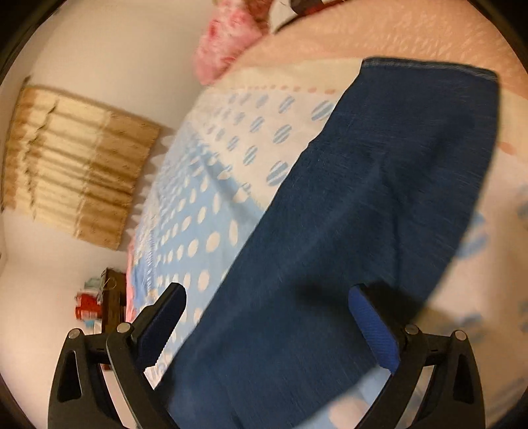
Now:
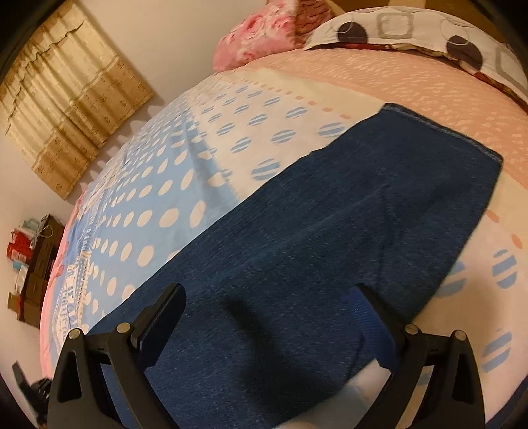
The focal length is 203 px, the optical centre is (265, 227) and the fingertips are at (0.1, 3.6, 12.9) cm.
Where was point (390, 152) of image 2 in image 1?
[382, 114]
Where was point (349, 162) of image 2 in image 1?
[345, 140]
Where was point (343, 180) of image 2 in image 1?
[344, 162]
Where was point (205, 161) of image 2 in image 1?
[225, 181]
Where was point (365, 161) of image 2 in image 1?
[359, 133]
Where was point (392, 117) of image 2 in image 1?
[374, 74]
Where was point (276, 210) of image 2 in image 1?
[295, 210]
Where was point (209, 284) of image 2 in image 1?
[256, 295]
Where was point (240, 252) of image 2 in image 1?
[276, 258]
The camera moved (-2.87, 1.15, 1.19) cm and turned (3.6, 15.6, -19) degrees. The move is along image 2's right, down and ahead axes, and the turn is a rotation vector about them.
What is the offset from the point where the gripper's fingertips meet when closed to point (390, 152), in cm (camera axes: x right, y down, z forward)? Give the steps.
Match in image 1: (382, 114)
Lens distortion: too large to triangulate
Depth ≈ 14.5 cm
Right of the camera ≈ 11.0 cm
Down from the camera ≈ -6.6 cm
Offset = (right, down, depth) − fingertips = (11.0, -6.6, 14.5) − (0.1, 3.6, 12.9) = (10.9, -10.2, 1.6) cm
Between the fingers? no
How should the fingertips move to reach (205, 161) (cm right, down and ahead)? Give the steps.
Match in image 1: (225, 181)
Lens distortion: too large to triangulate
Depth ≈ 26.2 cm
Right of the camera ≈ -8.4 cm
Down from the camera ≈ -9.2 cm
Offset = (right, down, depth) − fingertips = (-8.4, -9.2, 26.2) − (0.1, 3.6, 12.9) = (-8.5, -12.8, 13.3) cm
Between the fingers? no
